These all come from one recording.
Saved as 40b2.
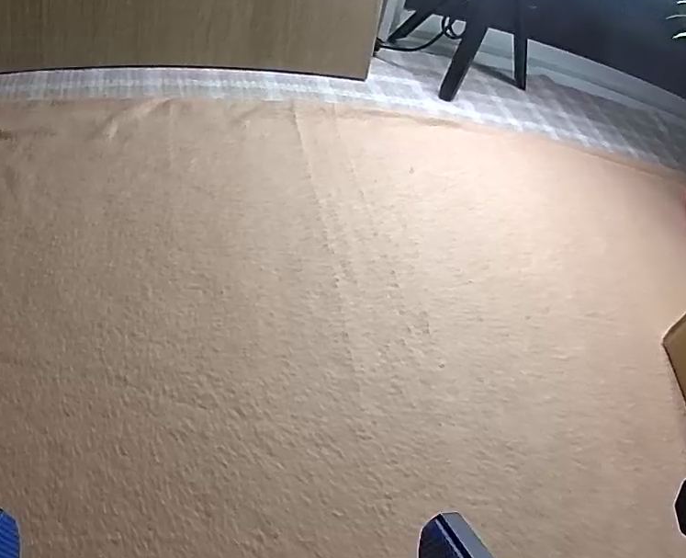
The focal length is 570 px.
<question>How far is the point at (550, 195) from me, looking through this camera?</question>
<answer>approx. 46.6 cm</answer>
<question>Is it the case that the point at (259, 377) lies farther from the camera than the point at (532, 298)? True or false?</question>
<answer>false</answer>
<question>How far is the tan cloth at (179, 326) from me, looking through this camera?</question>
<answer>approx. 28.1 cm</answer>
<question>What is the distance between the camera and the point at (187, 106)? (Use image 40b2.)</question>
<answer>approx. 41.0 cm</answer>
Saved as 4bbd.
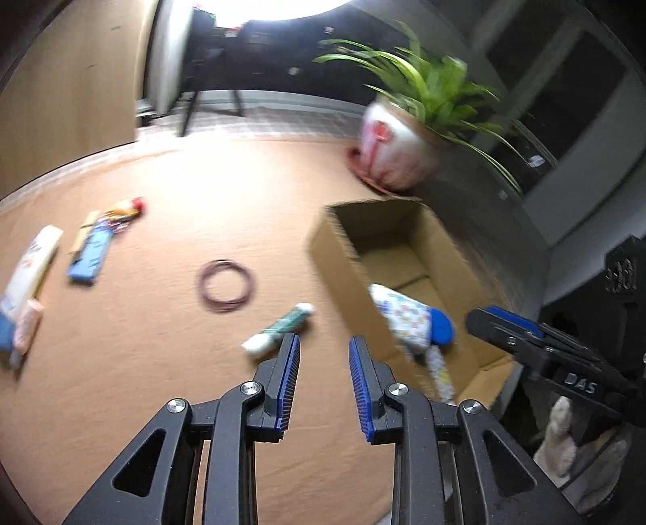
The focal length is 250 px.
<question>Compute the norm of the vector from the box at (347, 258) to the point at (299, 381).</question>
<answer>approx. 11.7 cm</answer>
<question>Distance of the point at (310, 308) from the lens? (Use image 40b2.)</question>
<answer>approx. 31.2 cm</answer>
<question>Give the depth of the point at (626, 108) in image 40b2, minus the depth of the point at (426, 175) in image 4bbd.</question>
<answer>33.1 cm</answer>
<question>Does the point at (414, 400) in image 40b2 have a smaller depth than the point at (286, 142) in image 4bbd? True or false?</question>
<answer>true</answer>
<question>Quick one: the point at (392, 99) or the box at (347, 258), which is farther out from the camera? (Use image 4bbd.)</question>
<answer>the point at (392, 99)</answer>
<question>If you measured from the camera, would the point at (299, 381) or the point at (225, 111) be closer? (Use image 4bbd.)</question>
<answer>the point at (299, 381)</answer>
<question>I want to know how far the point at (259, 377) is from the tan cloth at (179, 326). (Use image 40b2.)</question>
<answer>approx. 5.0 cm</answer>
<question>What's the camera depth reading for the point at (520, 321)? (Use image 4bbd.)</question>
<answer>approx. 15.7 cm</answer>
